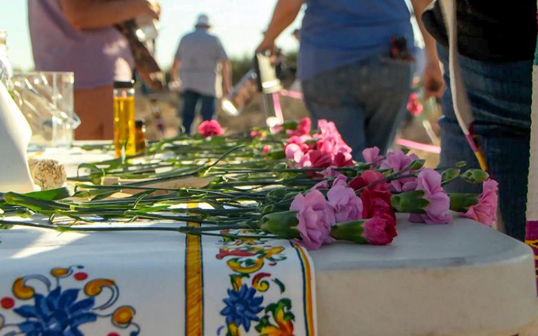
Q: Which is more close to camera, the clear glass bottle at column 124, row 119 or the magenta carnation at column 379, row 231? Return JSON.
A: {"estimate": "magenta carnation"}
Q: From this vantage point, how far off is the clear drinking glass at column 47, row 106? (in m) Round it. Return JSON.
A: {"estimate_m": 2.0}
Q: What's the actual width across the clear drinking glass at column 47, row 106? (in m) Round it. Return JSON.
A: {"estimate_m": 0.1}
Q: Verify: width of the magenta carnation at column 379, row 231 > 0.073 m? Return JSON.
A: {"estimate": false}
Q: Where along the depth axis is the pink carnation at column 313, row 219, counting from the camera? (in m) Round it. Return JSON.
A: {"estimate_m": 1.2}
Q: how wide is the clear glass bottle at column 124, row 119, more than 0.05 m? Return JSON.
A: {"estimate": false}
